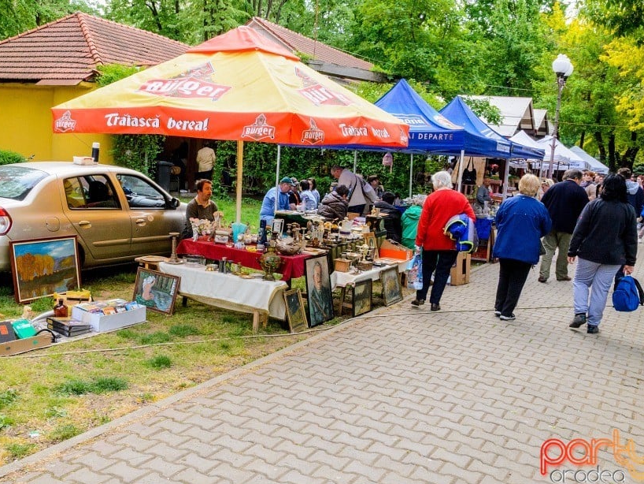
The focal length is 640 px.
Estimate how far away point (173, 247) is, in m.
7.566
